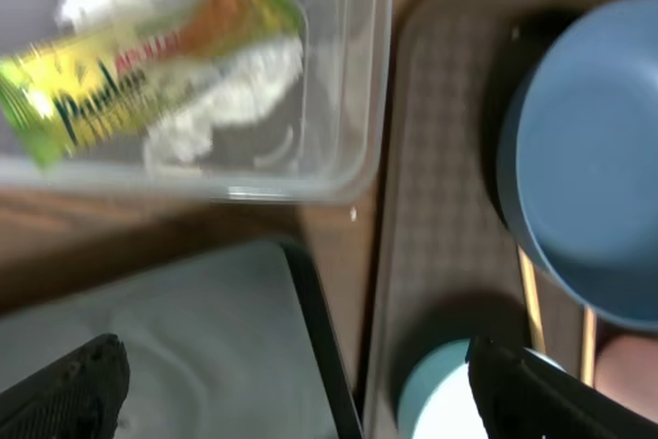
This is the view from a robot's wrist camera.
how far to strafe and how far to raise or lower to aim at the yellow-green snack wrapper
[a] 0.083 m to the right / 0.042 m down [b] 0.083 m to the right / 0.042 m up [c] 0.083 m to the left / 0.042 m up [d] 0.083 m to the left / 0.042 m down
[c] 0.083 m to the left / 0.042 m up
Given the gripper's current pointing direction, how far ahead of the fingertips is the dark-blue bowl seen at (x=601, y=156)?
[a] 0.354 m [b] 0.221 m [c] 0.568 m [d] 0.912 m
[b] 0.221 m
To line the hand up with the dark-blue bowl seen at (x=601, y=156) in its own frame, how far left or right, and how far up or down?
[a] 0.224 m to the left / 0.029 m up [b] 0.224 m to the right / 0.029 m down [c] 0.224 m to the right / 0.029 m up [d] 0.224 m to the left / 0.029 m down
[b] 0.224 m to the right / 0.029 m down
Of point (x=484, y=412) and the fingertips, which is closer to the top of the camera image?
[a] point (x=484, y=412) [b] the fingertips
[b] the fingertips
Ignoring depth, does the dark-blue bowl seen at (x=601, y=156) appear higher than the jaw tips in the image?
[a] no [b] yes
[b] yes
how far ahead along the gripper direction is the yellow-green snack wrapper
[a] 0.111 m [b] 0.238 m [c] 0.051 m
[a] 0.111 m
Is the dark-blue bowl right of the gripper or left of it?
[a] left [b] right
[b] right
